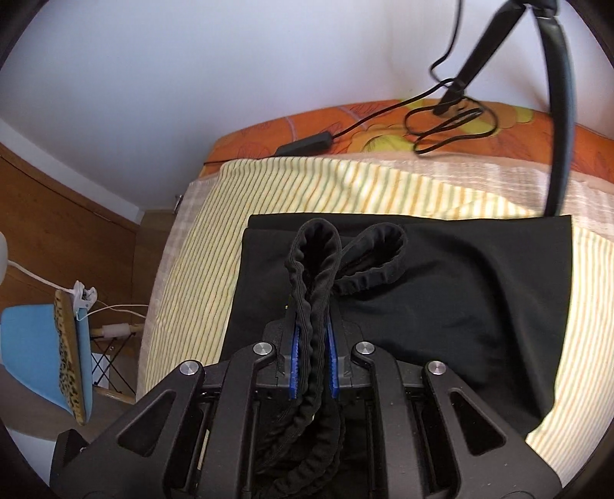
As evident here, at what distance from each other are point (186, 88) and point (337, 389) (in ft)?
1.243

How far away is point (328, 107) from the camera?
0.827 ft

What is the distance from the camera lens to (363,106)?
0.764 ft

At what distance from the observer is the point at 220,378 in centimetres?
6.6

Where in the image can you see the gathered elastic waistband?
(314, 261)

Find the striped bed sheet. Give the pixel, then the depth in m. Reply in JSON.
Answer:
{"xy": [307, 184], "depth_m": 0.212}

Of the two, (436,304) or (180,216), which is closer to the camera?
(436,304)

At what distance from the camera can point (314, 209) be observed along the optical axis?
0.198 m

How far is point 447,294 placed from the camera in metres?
0.119

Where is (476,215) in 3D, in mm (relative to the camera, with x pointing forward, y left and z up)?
(130, -114, 19)

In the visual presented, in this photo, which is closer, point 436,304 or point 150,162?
point 436,304

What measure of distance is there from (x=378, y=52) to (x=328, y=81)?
68 mm

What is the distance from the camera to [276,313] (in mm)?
169

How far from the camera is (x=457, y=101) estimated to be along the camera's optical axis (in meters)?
0.155

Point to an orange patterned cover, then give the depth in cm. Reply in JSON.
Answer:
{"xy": [383, 126], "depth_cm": 20.6}

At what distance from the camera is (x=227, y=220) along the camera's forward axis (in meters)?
0.251

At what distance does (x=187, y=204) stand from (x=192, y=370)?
315 mm

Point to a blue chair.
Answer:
(42, 345)

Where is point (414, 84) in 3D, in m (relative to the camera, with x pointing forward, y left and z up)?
(0.180, -0.107, 0.158)

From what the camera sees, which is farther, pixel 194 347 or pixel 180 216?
pixel 180 216

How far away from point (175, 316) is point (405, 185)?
0.274 m

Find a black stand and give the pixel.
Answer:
[556, 115]
